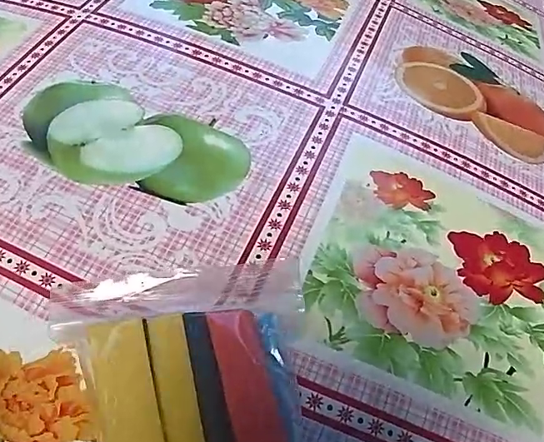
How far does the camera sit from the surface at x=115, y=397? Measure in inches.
4.2 in.

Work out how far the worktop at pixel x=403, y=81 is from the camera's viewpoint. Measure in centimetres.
23.5 cm.

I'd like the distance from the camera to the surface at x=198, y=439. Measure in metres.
0.103 m.

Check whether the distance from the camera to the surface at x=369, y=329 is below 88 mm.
Nope.

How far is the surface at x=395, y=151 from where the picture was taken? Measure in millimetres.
202 mm.

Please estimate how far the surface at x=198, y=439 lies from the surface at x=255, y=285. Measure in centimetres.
5.4 cm.

